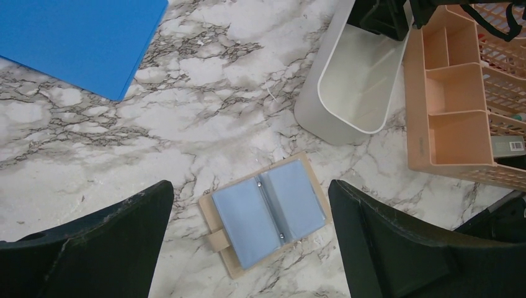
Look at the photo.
(1) Teleop here, how wide is the tan bifold card holder at (280, 203) so I can set the jaws? Give it in centimeters. Format: JSON
Solution: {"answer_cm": 10.6}
(2) What's the camera's distance to the tan bifold card holder at (280, 203)? Give it in centimeters. Format: JSON
Solution: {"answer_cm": 34.1}
